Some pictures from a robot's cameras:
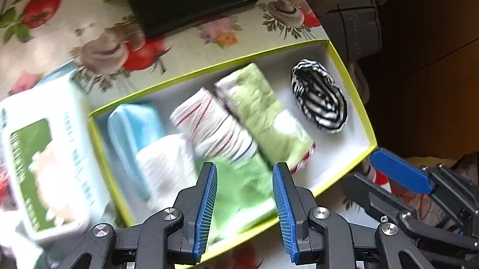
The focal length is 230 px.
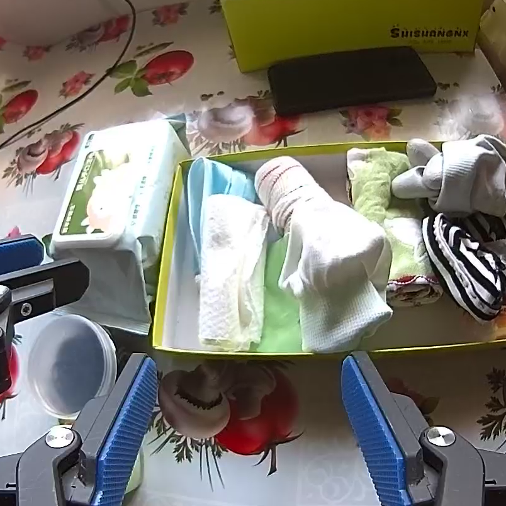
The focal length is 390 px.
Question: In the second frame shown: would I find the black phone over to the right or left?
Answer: right

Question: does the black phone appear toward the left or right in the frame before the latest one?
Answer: left

